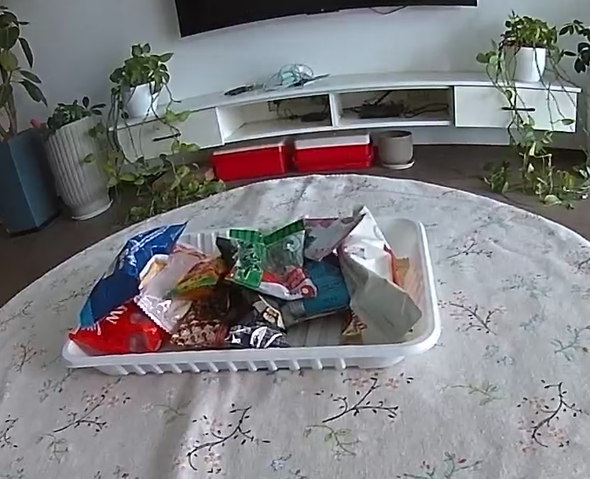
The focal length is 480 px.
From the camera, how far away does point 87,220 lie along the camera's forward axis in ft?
7.648

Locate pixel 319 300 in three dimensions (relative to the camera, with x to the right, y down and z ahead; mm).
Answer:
(18, 44, 346)

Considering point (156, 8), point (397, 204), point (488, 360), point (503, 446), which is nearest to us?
point (503, 446)

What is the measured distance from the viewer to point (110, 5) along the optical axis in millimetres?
2154

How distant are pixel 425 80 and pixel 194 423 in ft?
6.298

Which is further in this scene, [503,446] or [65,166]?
[65,166]

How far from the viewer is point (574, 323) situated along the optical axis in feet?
1.031

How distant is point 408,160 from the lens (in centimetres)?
215.1

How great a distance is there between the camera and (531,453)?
8.59 inches

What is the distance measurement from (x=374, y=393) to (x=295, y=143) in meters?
2.072

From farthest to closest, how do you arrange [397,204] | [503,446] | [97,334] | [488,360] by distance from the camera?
[397,204] → [97,334] → [488,360] → [503,446]

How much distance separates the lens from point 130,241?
0.371 metres

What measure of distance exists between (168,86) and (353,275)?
223.8 cm

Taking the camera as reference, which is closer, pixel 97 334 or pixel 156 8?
pixel 97 334

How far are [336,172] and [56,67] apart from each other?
1.616 meters

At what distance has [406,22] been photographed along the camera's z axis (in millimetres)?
2056

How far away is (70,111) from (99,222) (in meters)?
0.587

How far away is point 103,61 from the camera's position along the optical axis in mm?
2263

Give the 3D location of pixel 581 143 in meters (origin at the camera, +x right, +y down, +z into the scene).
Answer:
(1.286, -0.532, 1.944)

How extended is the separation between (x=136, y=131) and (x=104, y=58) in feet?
1.737

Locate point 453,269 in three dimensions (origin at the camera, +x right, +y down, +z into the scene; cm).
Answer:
(13.8, 2.3, 40.6)

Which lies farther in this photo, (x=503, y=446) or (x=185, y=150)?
(x=185, y=150)

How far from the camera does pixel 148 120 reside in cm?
211.9
